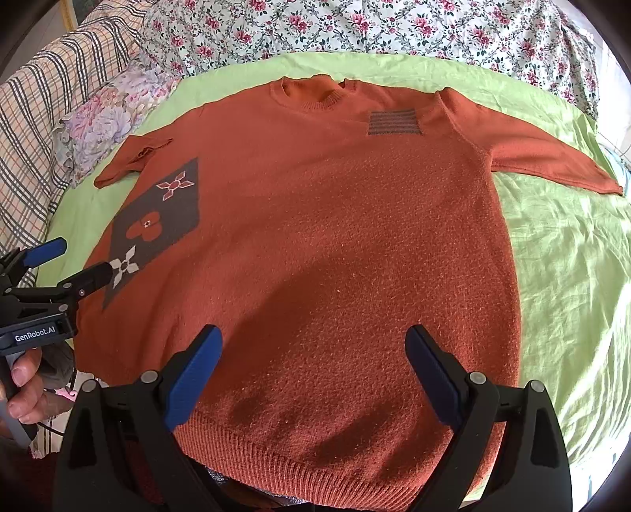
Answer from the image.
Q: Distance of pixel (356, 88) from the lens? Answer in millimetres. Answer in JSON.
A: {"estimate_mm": 326}
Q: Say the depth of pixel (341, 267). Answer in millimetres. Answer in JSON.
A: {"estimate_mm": 166}
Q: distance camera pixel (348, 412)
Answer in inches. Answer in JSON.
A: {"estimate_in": 4.5}
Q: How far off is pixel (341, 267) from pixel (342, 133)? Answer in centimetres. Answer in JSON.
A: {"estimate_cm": 20.5}
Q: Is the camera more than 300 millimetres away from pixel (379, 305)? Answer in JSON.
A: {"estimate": false}
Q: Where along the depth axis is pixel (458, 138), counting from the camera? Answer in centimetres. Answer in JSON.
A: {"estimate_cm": 22.3}
